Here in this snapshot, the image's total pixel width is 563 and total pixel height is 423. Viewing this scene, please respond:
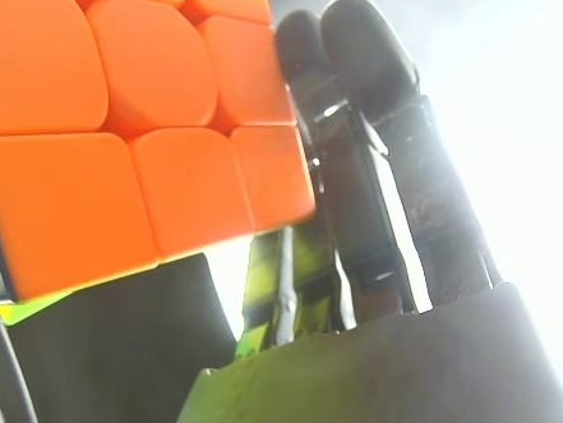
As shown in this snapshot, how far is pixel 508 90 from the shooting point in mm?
338

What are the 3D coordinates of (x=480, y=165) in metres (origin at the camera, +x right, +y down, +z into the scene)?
(0.161, -0.037, 0.344)

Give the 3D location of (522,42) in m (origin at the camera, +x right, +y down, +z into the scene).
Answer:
(0.185, -0.128, 0.334)

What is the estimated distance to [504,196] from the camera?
0.335 meters

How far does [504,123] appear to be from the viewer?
33.8 cm

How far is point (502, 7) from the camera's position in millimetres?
342

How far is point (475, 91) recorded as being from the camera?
13.72 inches

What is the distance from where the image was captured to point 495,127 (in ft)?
1.119

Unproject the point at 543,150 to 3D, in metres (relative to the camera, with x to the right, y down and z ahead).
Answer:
(0.200, -0.047, 0.325)

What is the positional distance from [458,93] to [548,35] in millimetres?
72

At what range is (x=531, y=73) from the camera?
1.086ft

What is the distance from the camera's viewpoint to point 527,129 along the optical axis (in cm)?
33.1

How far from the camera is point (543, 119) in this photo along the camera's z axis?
0.326m
